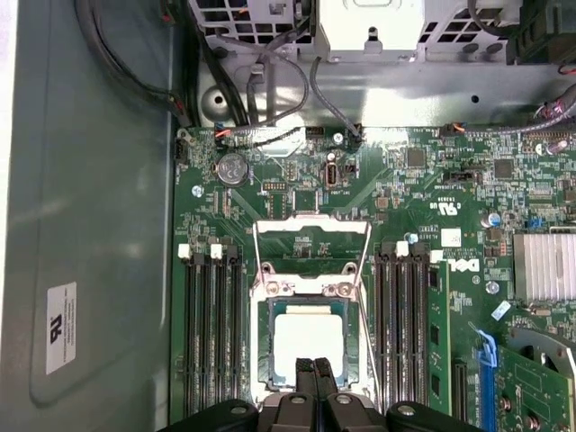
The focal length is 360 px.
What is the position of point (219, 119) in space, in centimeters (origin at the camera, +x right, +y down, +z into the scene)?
(-5.1, -7.4, 26.0)

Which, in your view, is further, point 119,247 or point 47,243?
point 119,247

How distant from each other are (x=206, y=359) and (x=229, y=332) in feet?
0.074

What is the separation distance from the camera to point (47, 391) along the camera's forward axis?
4.82 inches

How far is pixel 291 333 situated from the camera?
225 mm

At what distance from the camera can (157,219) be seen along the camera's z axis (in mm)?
222

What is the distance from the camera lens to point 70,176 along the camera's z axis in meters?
0.136

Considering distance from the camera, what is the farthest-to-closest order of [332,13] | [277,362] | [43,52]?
[277,362]
[332,13]
[43,52]

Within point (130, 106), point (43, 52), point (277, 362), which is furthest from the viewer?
point (277, 362)

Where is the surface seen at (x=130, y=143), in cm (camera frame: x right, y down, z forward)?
(-8.3, -4.0, 18.5)

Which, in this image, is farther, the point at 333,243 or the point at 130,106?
the point at 333,243

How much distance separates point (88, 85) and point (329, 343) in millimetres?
189

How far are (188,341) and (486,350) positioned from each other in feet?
0.617

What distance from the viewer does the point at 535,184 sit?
0.772ft

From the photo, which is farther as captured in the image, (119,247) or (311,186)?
(311,186)

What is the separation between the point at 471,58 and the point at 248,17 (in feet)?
0.530

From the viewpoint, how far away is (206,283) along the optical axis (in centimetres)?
23.3

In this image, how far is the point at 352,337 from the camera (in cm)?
23.0

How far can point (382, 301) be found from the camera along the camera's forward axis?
230 mm

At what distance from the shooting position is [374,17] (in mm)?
162

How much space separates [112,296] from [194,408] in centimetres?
10.9

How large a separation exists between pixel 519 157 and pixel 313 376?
0.205 meters

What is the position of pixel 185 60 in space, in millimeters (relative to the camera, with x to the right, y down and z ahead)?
(-74, -115, 255)
